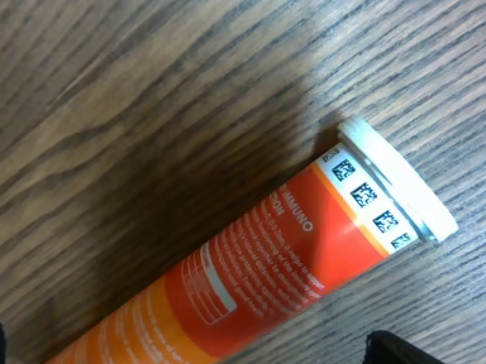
Query: If the gripper closed right now aiming at the white cap seen at <415, 197>, on which side of the white cap seen at <415, 197>, from the camera's view, would the gripper close, right or left?
Result: left
Query: If you stood in front of the camera, facing it, which way, right or left, would you turn your head to look straight at the container seen at <356, 206>?
Result: left
